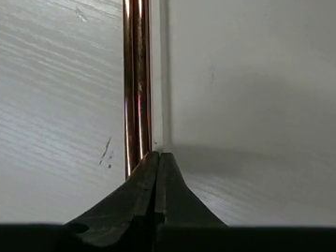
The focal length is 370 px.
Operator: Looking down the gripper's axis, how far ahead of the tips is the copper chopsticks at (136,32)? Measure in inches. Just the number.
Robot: 1.3
